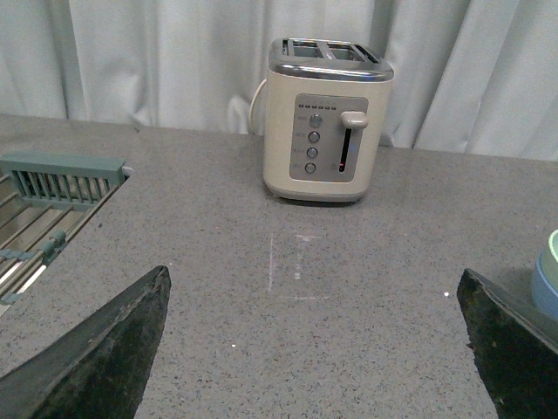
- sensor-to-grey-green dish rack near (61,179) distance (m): 0.589
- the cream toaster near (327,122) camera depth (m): 0.420
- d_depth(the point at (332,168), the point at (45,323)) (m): 0.145
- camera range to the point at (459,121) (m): 0.660
